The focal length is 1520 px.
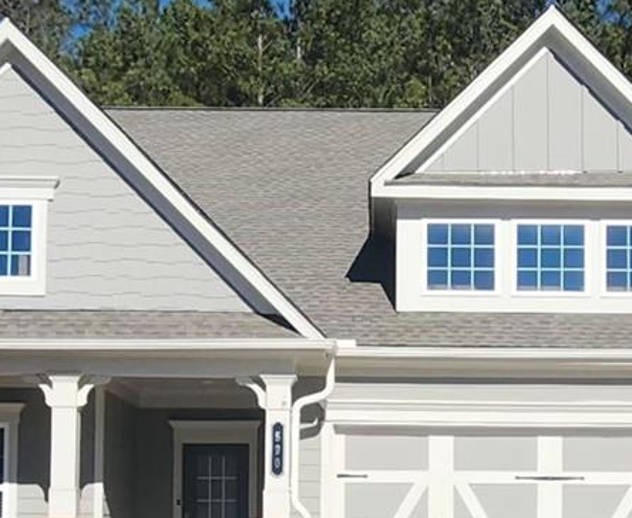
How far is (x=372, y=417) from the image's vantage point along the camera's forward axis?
18.7 meters

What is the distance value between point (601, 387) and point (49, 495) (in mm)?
6831

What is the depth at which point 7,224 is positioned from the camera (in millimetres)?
18563

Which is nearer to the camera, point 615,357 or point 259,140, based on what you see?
point 615,357

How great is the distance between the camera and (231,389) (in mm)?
19923

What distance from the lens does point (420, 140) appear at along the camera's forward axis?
1964cm

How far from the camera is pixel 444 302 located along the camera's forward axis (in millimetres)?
19556

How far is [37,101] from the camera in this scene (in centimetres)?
1871

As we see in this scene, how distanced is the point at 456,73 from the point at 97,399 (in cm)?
2648

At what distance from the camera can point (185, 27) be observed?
41.6 metres

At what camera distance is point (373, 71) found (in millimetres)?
41517

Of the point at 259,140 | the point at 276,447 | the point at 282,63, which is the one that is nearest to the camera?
the point at 276,447

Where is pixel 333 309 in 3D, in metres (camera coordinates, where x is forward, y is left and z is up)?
(19.60, -0.23, -0.65)

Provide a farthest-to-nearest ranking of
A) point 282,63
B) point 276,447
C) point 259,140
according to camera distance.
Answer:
1. point 282,63
2. point 259,140
3. point 276,447

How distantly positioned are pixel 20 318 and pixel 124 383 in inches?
64.2

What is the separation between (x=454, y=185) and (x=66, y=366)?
5.46 metres

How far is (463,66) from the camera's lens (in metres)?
43.9

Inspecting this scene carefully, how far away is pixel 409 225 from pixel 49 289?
4679 mm

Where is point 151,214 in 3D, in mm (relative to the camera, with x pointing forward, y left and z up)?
(18344, 1970, 534)

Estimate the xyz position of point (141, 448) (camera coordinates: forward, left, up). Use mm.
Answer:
(20551, 2361, -2572)

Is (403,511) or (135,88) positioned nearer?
(403,511)

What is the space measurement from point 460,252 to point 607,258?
74.7 inches
